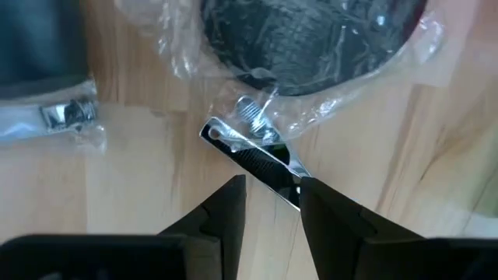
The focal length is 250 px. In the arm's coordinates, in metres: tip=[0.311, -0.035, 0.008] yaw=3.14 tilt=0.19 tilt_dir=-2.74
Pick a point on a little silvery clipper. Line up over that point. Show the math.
Little silvery clipper: at (257, 155)
Where the gripper would land: (265, 167)
Gap right in the image ≈ -0.004 m
Gap up in the image ≈ 0.006 m
Image right, in the arm's axes = (cos(yaw), sin(yaw)) = (cos(3.14), sin(3.14)) = (-1.000, 0.002)
Image up, in the arm's axes = (-sin(yaw), cos(yaw)) = (-0.002, -1.000)
Move = gap right × image right + gap up × image up = -0.004 × (-1.000, 0.002) + 0.006 × (-0.002, -1.000) = (0.004, -0.006) m
Goal = tip + move = (0.311, -0.035) + (0.004, -0.006) = (0.315, -0.041) m
Distance to move = √(0.004² + (-0.006)²) = 0.007 m
Lined up before moving (within 0.02 m)? 0.007 < 0.02, so yes
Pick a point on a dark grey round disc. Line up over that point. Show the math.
Dark grey round disc: at (303, 31)
Where the gripper would land: (265, 167)
Gap right in the image ≈ 0.013 m
Gap up in the image ≈ 0.063 m
Image right, in the arm's axes = (cos(yaw), sin(yaw)) = (cos(3.14), sin(3.14)) = (-1.000, 0.002)
Image up, in the arm's axes = (-sin(yaw), cos(yaw)) = (-0.002, -1.000)
Move = gap right × image right + gap up × image up = 0.013 × (-1.000, 0.002) + 0.063 × (-0.002, -1.000) = (-0.013, -0.063) m
Goal = tip + move = (0.311, -0.035) + (-0.013, -0.063) = (0.298, -0.098) m
Distance to move = √((-0.013)² + (-0.063)²) = 0.064 m
Lined up before moving (within 0.02 m)? 0.064 ≥ 0.02, so no
